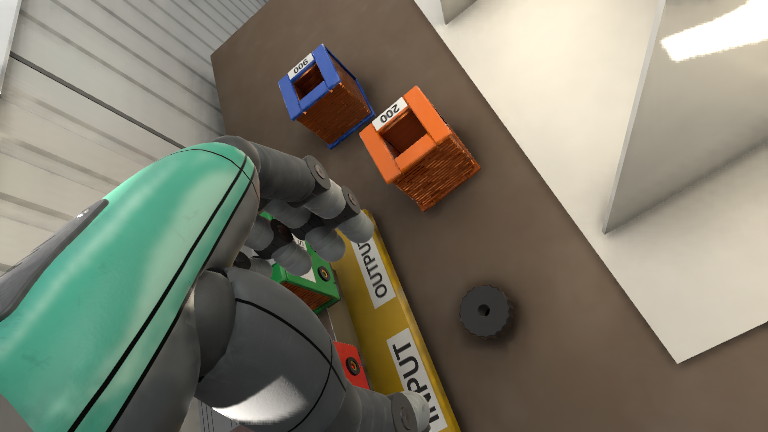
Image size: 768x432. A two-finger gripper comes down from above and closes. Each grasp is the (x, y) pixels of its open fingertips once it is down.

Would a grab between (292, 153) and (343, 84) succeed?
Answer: No

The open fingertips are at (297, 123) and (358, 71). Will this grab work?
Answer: Yes

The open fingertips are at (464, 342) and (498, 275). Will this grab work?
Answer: Yes

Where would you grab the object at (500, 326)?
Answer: [[472, 351], [508, 276]]

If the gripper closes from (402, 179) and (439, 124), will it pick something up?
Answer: No

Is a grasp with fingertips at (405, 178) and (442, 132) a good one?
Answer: No

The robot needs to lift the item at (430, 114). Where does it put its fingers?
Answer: [[381, 182], [461, 117]]

